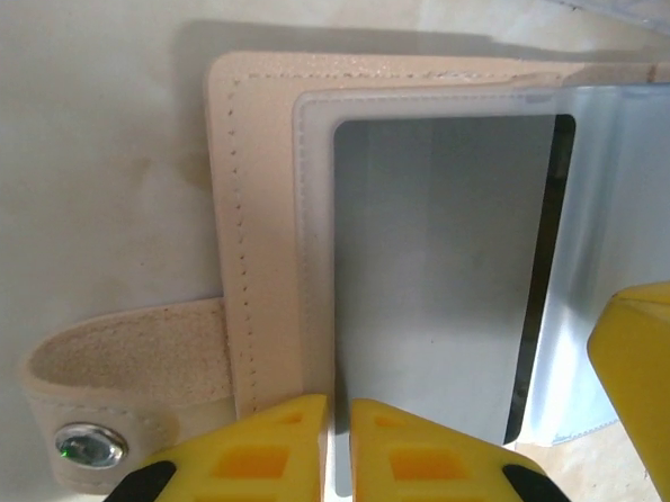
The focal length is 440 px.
| the metal snap at (90, 448) ↔ the grey card at (434, 275) distance (inches) | 3 |
| point (434, 287) range from camera (inches) | 4 |
| distance camera to the card holder at (255, 207) (inches) | 3 |
| estimated 3D distance, the card holder at (255, 207) to point (446, 297) (inches) | 2 |
| the grey card at (434, 275) range from camera (inches) | 4 |
| farther object (the metal snap at (90, 448) | point (539, 206)) | point (539, 206) |
| depth at point (626, 278) (inches) | 5 |
